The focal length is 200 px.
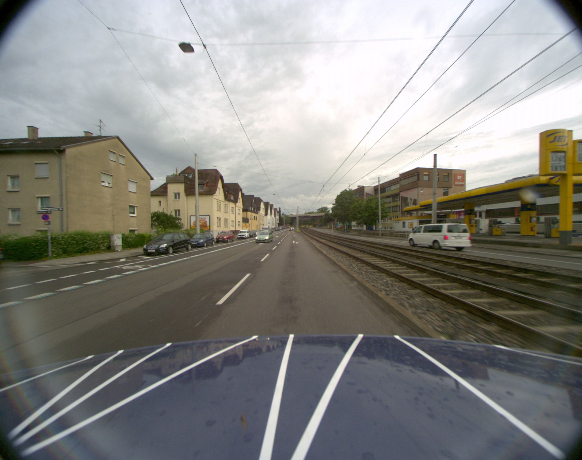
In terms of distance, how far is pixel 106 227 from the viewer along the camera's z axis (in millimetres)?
19664

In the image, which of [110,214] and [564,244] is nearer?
[564,244]

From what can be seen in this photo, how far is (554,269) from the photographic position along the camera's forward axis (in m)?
8.32

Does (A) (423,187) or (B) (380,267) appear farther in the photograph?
(A) (423,187)

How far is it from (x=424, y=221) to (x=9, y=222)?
54.4 metres

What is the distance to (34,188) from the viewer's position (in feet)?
54.3

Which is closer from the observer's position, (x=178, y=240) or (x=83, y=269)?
(x=83, y=269)

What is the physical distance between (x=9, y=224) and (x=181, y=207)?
21232 mm

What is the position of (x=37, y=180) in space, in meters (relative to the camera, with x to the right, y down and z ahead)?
(-20.57, -4.17, 16.51)

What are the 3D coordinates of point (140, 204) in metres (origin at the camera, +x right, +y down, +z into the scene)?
(-17.66, -3.20, 23.81)

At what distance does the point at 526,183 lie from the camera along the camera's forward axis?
59.2 feet

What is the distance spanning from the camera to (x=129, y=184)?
73.4ft

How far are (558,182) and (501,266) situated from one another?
16.1 meters

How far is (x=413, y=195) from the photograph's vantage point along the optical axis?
176ft

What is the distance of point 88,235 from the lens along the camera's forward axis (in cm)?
1460

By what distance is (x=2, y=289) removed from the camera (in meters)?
6.76

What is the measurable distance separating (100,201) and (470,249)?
98.5 feet

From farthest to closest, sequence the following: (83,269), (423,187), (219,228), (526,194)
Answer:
(423,187)
(219,228)
(526,194)
(83,269)

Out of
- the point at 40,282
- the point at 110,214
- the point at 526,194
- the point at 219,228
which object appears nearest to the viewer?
the point at 40,282

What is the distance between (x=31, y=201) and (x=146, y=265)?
15203 mm

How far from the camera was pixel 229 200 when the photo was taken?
46.0 meters

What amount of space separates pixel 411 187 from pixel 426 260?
171ft

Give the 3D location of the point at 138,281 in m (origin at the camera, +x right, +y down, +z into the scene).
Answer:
(-5.56, 1.76, 7.38)
